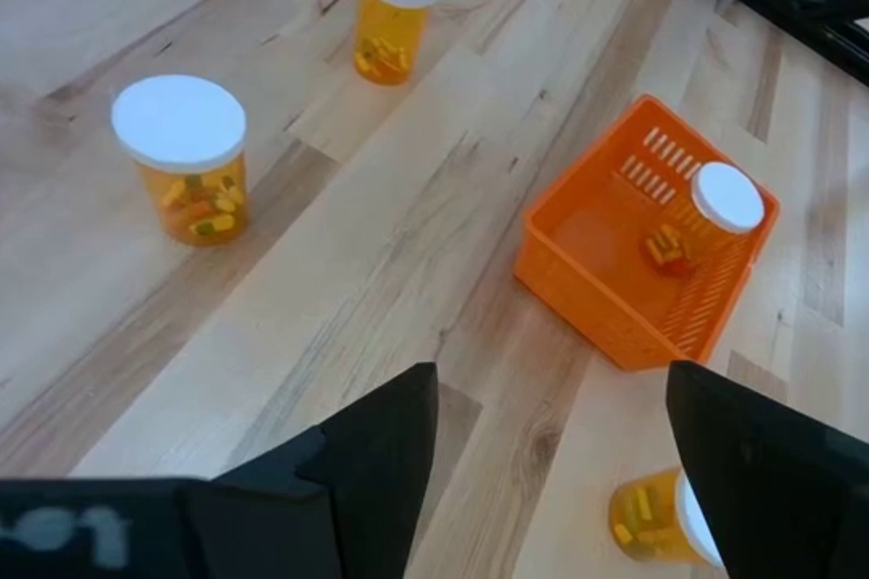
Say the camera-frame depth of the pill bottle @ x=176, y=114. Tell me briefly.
7.9 in.
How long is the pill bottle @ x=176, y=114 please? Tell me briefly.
Maybe 2.9 in.
